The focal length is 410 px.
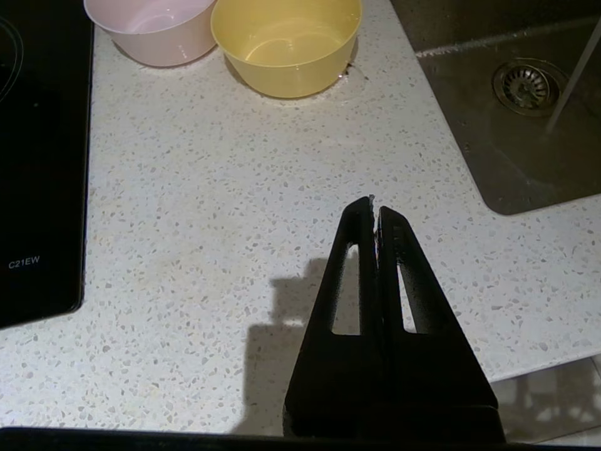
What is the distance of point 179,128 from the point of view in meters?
0.351

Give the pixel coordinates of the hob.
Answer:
[5,188]

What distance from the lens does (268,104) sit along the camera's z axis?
1.162 ft

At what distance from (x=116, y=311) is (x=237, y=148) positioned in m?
0.151

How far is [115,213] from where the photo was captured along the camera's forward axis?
1.049ft

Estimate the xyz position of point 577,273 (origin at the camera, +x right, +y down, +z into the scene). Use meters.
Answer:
(0.186, 0.032, 0.257)

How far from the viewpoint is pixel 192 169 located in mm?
331

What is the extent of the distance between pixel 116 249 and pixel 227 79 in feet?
0.582

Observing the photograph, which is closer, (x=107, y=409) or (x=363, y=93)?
(x=107, y=409)

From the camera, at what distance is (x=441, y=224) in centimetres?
28.5

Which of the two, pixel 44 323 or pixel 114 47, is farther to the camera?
pixel 114 47

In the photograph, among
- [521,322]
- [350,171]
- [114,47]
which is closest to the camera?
[521,322]

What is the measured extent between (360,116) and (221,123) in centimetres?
11.7

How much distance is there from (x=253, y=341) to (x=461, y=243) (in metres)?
0.156

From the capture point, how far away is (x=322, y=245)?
289 millimetres

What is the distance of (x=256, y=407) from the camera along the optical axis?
248mm

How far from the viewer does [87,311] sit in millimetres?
287

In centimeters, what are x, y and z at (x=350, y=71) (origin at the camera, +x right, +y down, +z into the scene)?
(4.6, -13.7, 36.3)
